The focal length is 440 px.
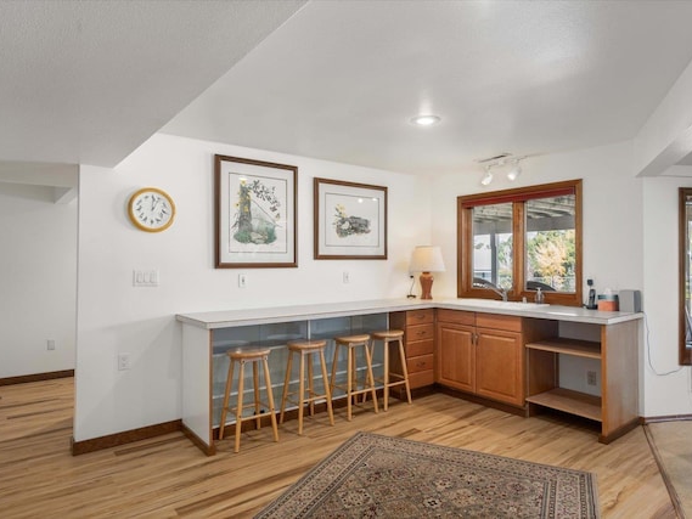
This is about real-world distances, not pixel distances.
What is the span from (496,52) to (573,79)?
1.99 ft

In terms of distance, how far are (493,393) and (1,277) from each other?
5.37 m

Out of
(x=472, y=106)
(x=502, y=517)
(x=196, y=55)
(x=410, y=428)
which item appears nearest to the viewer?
(x=196, y=55)

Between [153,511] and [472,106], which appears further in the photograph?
[472,106]

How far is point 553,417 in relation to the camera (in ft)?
12.1

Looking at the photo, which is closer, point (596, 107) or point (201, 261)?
point (596, 107)

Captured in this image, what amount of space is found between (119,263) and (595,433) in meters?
3.74

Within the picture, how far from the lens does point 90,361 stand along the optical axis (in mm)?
3154

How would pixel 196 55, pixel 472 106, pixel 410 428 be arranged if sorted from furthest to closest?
pixel 410 428 → pixel 472 106 → pixel 196 55

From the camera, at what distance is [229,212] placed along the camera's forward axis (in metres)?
3.67

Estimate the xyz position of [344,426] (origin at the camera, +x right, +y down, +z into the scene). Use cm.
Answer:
(-1, 133, 355)

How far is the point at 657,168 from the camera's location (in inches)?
129

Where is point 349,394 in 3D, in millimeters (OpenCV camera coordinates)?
(33, 1120, 3685)

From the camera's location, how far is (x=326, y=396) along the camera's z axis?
142 inches

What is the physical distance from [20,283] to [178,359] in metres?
3.03

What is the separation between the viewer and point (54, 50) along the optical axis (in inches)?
56.1

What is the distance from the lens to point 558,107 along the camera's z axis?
2.83 metres

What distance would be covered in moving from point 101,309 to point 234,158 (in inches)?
59.8

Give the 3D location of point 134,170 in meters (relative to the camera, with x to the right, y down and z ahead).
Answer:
(-1.55, -0.65, 3.30)

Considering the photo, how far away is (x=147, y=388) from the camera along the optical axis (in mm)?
3354

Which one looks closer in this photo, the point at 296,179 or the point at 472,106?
the point at 472,106

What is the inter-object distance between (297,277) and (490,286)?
2078mm

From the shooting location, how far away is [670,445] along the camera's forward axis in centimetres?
307
